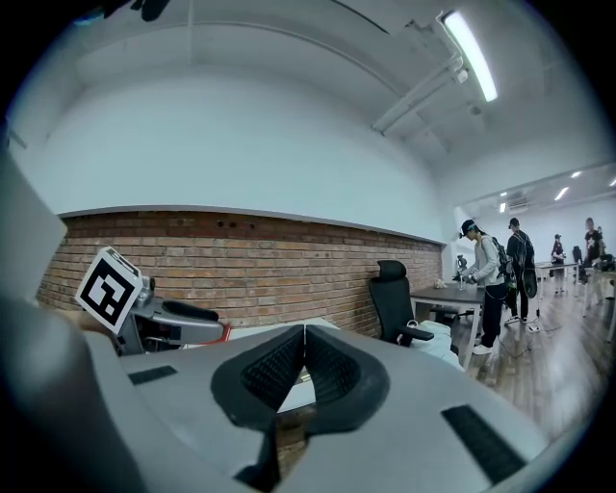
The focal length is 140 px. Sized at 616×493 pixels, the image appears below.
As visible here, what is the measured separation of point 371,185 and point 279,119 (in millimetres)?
924

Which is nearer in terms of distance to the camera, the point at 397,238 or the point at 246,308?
the point at 246,308

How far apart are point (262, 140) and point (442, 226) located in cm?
279.8

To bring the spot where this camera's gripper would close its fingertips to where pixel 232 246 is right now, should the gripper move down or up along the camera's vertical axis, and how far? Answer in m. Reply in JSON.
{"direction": "up", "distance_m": 0.068}

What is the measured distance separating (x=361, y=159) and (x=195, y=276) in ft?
5.148

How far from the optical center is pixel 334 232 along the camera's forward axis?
1098mm

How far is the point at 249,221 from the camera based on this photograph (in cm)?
84.9

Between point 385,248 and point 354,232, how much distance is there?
1.398 feet

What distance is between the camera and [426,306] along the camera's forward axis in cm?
168.3

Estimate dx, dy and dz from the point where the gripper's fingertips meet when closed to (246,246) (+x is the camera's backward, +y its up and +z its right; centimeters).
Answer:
(-72.2, 6.8, -35.5)

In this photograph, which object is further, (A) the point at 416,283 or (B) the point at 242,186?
(A) the point at 416,283

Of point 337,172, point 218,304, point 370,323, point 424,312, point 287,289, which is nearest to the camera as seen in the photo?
point 218,304

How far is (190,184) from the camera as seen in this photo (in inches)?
24.12

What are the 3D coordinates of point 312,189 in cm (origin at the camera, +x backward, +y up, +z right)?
(-90.9, 39.5, 3.0)

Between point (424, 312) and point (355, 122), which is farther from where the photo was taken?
point (424, 312)

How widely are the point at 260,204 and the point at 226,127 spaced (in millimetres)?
612

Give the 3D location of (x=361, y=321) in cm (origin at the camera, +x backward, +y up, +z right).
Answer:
(-112.2, -60.7, 45.5)

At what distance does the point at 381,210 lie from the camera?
1.185 meters

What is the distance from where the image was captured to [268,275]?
860 millimetres

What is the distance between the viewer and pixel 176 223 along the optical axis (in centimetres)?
66.5

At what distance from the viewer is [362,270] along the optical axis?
3.864 ft

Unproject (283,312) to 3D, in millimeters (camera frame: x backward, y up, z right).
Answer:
(-871, -398, -154)

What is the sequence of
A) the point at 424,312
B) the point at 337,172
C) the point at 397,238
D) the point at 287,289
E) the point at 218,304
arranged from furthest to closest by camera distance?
the point at 424,312 > the point at 397,238 > the point at 337,172 > the point at 287,289 > the point at 218,304

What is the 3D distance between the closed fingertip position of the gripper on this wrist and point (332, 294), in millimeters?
984

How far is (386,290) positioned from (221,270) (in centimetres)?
117.1

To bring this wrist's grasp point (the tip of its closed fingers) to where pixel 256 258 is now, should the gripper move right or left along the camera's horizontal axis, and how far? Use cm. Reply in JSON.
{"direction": "left", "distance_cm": 30.1}

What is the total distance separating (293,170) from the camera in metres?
0.868
